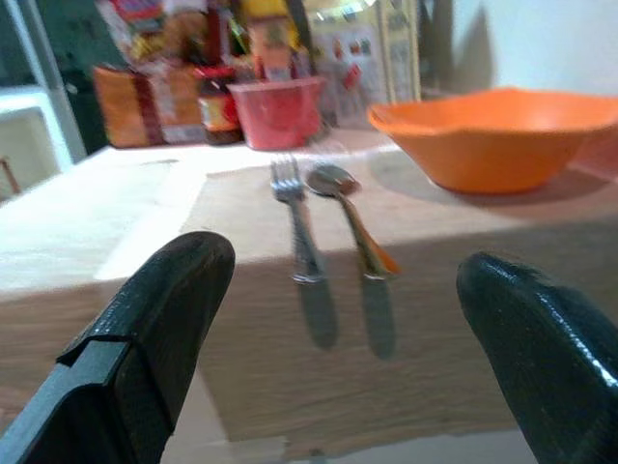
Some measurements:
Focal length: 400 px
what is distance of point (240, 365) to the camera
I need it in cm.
28.7 cm

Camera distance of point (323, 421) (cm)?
32.7 cm

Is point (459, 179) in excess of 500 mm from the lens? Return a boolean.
False

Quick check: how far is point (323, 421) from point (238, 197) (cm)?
20.8 cm

